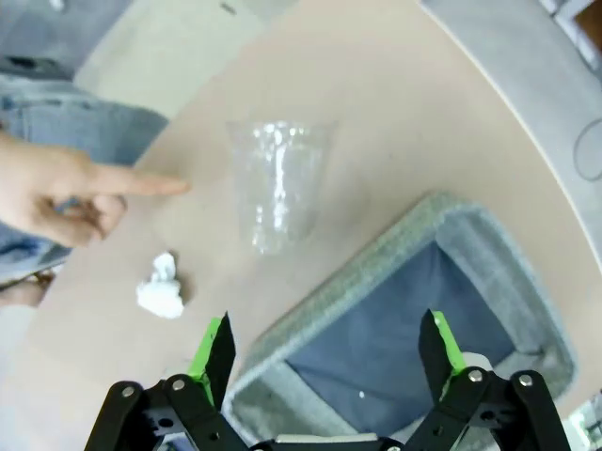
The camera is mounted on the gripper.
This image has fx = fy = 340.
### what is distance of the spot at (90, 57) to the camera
Around 53.3 inches.

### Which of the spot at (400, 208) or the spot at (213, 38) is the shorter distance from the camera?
The spot at (400, 208).

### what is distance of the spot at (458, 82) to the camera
Around 11.1 inches.

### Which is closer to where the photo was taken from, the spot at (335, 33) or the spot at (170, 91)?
The spot at (335, 33).

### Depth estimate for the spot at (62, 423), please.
Around 18.8 inches.

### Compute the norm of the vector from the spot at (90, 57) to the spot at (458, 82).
Around 69.7 inches.

